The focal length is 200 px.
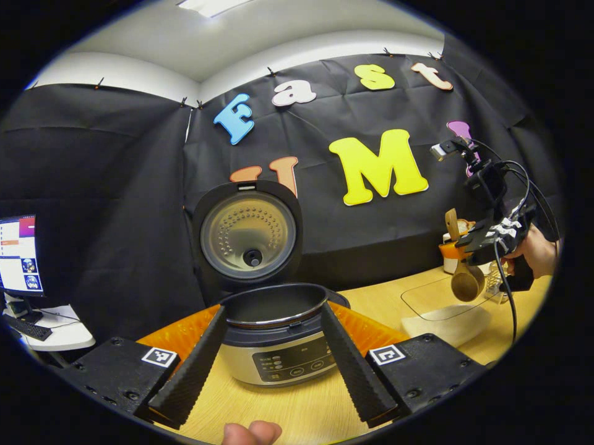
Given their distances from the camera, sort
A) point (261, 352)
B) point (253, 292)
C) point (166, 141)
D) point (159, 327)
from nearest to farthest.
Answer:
point (261, 352), point (253, 292), point (159, 327), point (166, 141)

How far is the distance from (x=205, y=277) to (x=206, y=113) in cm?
106.4

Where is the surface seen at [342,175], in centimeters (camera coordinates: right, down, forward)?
(17.0, -19.7, 69.9)

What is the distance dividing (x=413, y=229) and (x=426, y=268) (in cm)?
19.4

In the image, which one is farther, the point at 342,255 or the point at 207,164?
the point at 207,164

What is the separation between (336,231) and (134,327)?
0.955 metres

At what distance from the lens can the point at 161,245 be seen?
0.729m

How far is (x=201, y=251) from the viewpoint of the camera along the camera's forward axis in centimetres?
34.9

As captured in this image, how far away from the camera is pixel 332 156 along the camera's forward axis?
28.08 inches

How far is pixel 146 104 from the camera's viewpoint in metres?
0.669

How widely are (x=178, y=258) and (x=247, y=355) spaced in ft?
2.540

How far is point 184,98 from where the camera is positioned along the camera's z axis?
0.905m

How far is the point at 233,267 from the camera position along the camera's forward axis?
392mm

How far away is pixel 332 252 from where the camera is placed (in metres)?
0.687

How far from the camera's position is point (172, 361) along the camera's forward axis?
5.2cm

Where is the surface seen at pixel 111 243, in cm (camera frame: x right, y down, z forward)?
(-74.8, 9.5, 53.5)

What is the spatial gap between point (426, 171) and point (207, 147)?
1033 mm

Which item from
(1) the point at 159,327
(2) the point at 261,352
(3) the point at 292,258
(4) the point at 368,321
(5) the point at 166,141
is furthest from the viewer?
(5) the point at 166,141

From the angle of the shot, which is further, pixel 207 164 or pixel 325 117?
pixel 207 164

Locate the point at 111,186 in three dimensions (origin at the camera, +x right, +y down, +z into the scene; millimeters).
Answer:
(-791, -185, 557)

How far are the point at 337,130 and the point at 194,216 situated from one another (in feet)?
2.141

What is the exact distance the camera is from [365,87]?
2.132 feet

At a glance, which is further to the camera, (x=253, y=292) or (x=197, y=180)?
(x=197, y=180)
